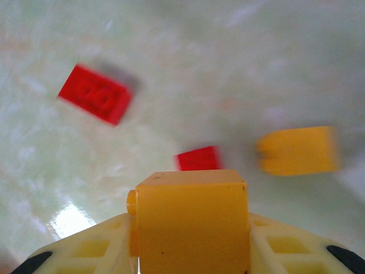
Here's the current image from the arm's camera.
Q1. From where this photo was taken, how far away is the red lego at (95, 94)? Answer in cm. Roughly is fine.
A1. about 18 centimeters

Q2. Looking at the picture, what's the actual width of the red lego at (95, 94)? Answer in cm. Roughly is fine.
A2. about 3 centimeters

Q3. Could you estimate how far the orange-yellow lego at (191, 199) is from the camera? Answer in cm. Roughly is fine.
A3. about 7 centimeters

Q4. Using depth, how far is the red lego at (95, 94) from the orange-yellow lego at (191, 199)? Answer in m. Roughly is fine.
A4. about 0.14 meters

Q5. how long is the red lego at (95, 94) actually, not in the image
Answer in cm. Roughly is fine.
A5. about 5 centimeters

